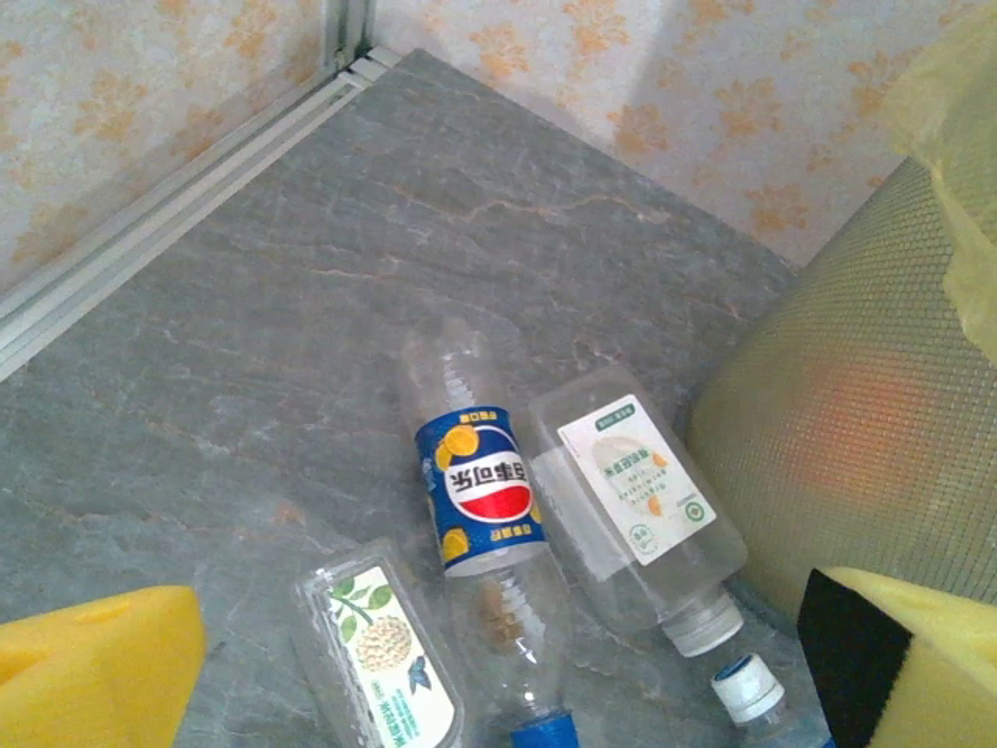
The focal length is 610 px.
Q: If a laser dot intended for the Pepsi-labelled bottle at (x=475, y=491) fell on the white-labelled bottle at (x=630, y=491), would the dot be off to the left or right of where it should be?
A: right
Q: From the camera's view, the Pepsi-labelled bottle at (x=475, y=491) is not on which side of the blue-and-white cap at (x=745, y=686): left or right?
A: right
